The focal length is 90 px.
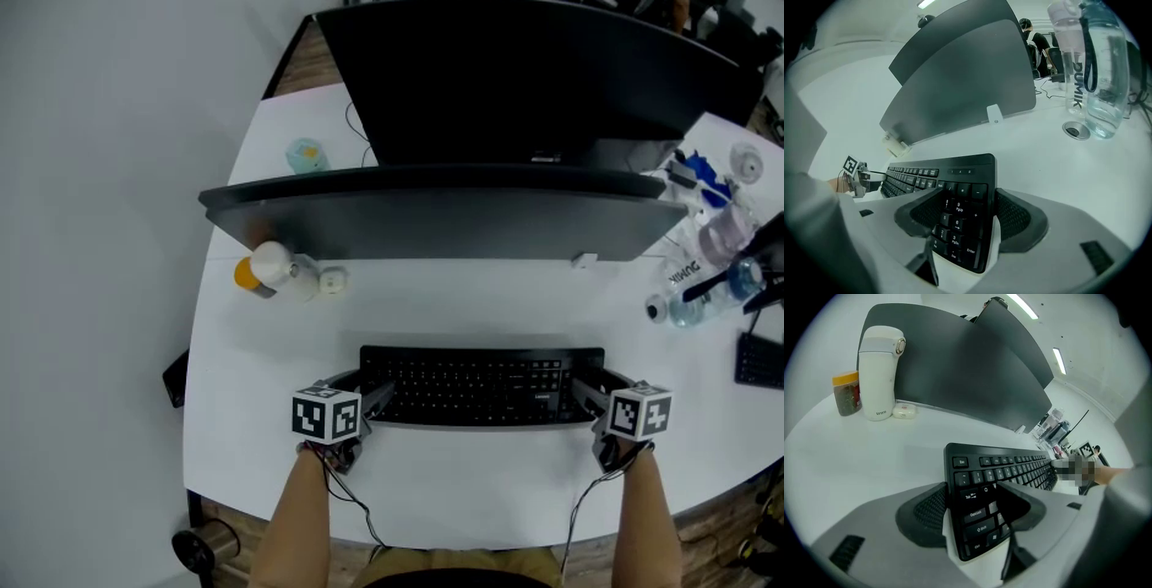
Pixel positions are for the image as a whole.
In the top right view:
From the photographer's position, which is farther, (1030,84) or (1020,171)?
(1030,84)

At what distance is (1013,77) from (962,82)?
131mm

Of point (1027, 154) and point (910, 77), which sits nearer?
point (1027, 154)

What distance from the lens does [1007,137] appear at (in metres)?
0.20

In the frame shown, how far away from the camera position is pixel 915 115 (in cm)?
32.4

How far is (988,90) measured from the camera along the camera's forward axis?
206 millimetres

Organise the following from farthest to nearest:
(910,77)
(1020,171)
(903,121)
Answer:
1. (903,121)
2. (910,77)
3. (1020,171)

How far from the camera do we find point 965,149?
0.795 ft

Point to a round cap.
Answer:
(1077, 130)

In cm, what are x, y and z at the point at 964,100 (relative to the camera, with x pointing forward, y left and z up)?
(24.1, 1.1, 13.6)

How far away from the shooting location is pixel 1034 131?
0.17 metres

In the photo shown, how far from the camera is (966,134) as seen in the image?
294 mm

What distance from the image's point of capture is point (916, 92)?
0.814 feet

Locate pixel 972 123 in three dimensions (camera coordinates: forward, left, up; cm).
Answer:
(29.6, -1.5, 7.6)

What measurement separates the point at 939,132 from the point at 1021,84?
13.54 inches

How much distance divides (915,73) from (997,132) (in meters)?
0.31

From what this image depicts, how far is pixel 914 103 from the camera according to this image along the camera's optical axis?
28.2 cm

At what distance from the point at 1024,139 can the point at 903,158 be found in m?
0.56
